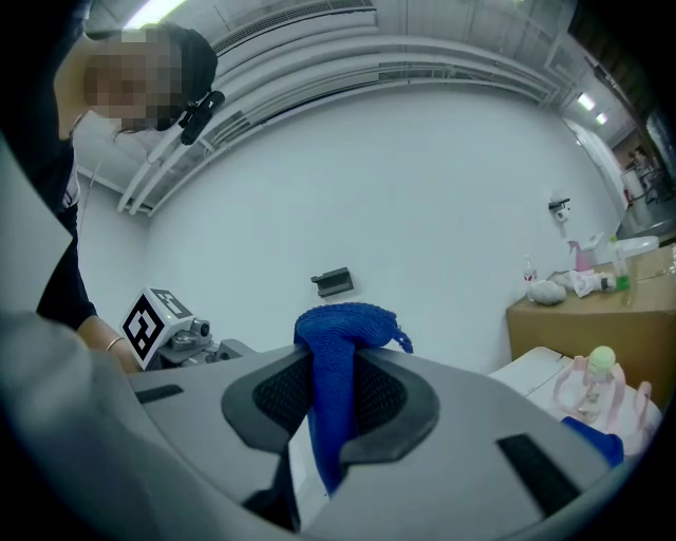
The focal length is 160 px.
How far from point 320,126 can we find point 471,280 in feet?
4.76

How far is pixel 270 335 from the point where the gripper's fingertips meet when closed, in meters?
0.86

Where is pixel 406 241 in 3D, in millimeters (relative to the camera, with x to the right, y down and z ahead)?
(348, -122, 747)

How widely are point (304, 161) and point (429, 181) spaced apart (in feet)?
2.64

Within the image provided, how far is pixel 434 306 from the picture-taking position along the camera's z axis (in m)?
0.67

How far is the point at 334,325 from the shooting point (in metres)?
0.09

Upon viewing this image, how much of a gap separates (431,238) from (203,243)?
155.8 cm

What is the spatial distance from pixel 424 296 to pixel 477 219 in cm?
54.4

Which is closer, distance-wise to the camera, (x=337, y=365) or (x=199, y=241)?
(x=337, y=365)

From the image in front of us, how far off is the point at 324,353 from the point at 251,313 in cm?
93.8

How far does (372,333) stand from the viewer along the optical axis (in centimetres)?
8.9

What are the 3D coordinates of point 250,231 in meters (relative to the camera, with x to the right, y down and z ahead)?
(-0.549, -0.221, 0.947)

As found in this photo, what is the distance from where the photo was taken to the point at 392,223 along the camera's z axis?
2.549 feet

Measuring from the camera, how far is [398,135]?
87.3 cm

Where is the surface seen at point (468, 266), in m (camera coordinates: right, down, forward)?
(0.662, 0.004, 0.662)

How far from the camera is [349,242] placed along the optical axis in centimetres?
80.4

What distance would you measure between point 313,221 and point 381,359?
85.9 centimetres

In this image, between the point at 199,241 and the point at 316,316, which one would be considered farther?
the point at 199,241

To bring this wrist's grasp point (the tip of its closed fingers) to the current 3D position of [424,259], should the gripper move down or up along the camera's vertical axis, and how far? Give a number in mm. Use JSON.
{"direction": "up", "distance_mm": 85}

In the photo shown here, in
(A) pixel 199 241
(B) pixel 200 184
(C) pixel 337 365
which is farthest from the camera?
(B) pixel 200 184

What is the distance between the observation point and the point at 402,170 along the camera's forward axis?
0.82 metres

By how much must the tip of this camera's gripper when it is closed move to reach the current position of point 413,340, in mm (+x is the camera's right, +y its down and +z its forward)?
(371, 298, 558)

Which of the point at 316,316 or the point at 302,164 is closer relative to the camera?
the point at 316,316

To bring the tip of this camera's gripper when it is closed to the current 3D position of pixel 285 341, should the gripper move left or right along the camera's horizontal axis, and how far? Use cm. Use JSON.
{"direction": "left", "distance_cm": 26.2}

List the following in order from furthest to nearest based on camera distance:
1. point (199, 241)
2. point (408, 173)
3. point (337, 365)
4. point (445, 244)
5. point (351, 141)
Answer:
point (199, 241) → point (351, 141) → point (408, 173) → point (445, 244) → point (337, 365)

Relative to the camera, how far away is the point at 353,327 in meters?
0.09

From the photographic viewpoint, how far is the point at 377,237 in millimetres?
779
